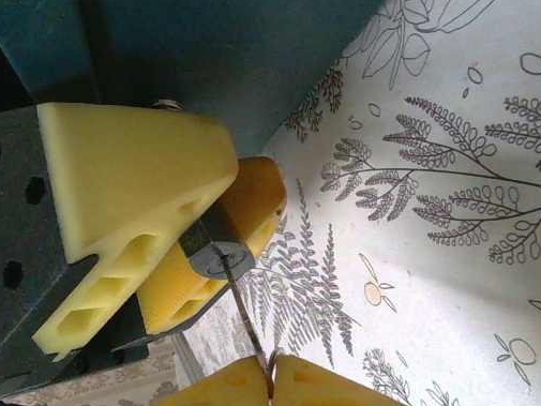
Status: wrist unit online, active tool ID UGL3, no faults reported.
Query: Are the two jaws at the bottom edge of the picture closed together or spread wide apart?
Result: They are closed together, with the tips almost touching around a thin dark rod.
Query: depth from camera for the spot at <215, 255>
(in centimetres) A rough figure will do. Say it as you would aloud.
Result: ten centimetres
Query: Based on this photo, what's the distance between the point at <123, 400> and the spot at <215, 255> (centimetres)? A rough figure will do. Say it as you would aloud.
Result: seventy-two centimetres
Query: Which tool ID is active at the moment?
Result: The active tool ID is UGL3.
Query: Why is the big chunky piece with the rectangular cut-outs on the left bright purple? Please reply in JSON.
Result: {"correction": "The big chunky piece with the rectangular cut-outs is pale yellow, not purple."}
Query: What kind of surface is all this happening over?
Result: It's a white surface printed with dark line drawings of leaves, sprigs and small fruits.
